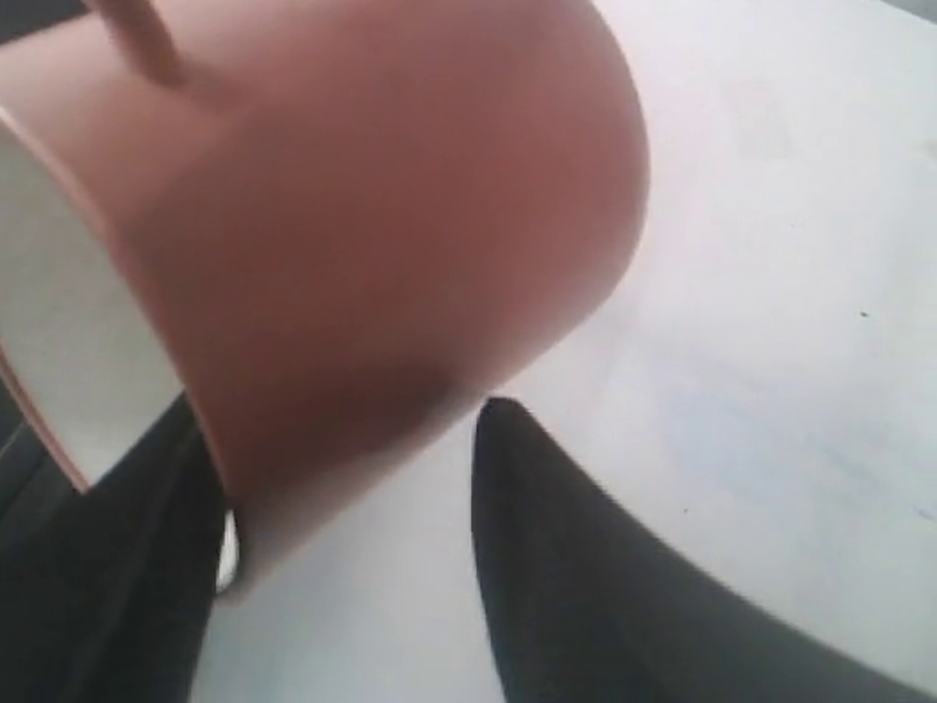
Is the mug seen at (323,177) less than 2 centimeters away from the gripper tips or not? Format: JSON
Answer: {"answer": false}
